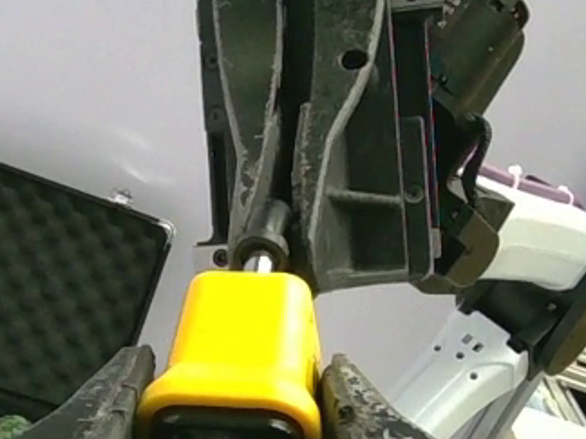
The picture puts the surface at column 313, row 434 at a depth of 0.114 m.
Between the surface at column 521, row 300 and the surface at column 94, row 96, the distance is 0.440 m.
The distance between the lens and the surface at column 487, row 315 is 0.580 m.
Between the surface at column 355, row 197 and the surface at column 116, row 4, the object deeper in the scene is the surface at column 116, row 4.
The distance between the lens and the surface at column 94, row 96 is 0.754 m.
As the crow flies, the surface at column 487, row 315 to the surface at column 541, row 326 is 0.039 m.
The surface at column 521, row 300 appears at a camera distance of 0.569 m.
